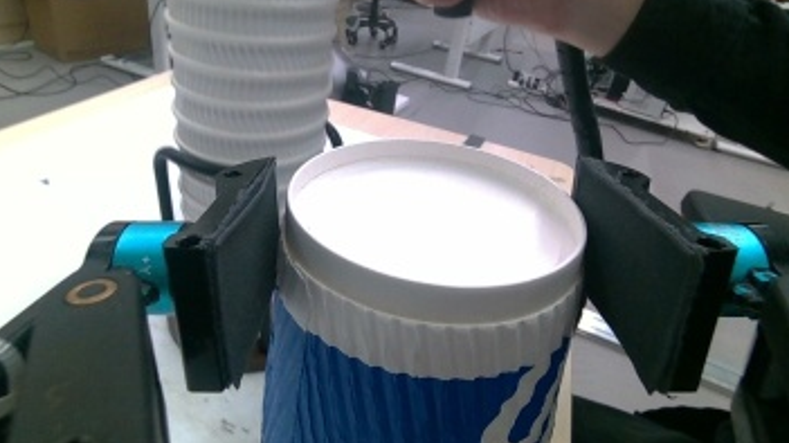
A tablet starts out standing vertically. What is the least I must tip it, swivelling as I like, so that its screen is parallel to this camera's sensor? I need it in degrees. 34°.
